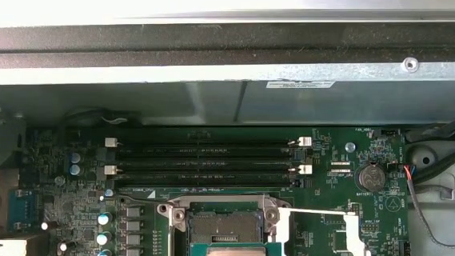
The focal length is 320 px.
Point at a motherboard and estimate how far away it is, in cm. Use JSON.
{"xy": [119, 206], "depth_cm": 24.5}
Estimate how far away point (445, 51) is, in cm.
9.9
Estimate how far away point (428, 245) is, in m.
0.257
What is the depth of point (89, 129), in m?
0.250
